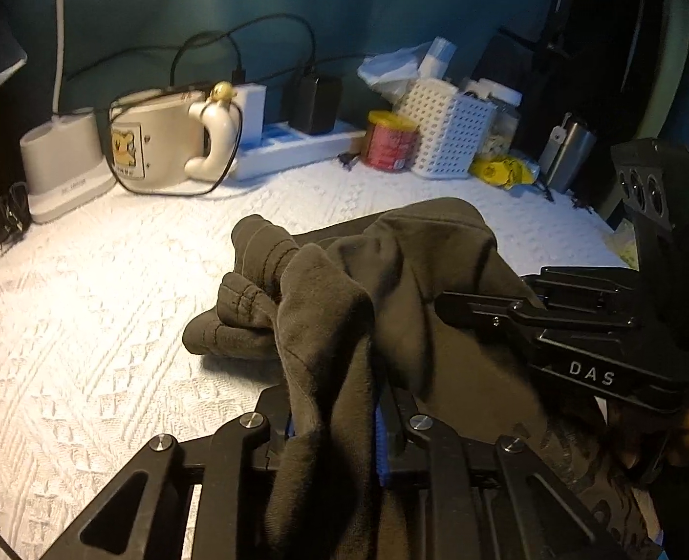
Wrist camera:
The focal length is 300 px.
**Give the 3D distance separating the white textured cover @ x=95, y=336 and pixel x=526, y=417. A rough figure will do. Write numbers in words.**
two hundred thirty-one millimetres

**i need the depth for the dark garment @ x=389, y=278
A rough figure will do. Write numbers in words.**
one hundred forty-six millimetres

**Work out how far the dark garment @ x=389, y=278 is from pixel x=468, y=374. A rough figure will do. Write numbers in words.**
sixty-two millimetres

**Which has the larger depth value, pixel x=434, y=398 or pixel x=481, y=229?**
pixel x=481, y=229

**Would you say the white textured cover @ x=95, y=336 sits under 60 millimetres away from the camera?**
no

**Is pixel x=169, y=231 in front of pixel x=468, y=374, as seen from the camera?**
no

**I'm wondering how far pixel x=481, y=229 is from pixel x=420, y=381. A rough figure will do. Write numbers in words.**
eighty-six millimetres

